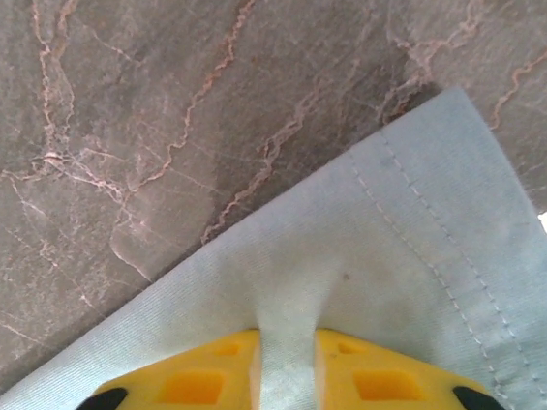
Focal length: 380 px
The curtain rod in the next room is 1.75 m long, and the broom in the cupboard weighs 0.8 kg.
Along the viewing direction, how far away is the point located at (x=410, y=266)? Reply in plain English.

The depth of the point located at (x=410, y=266) is 79mm.

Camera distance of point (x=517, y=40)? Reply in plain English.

From the lens, point (x=517, y=40) is about 64mm away.

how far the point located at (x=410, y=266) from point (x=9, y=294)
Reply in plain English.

The real-world distance between the point located at (x=410, y=266) and point (x=9, y=294) is approximately 100mm.

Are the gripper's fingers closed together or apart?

Slightly apart

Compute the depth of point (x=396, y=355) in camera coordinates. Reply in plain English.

Along the camera's viewing axis, point (x=396, y=355) is 74mm out.

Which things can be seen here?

There is a piece of cloth, a stone-look surface and a pair of gripper fingers.

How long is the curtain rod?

The curtain rod is 1.75 m long.

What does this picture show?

A yellow two-fingered gripper is over a pale blue-grey stitched cloth lying on a dark, veined stone-look surface.

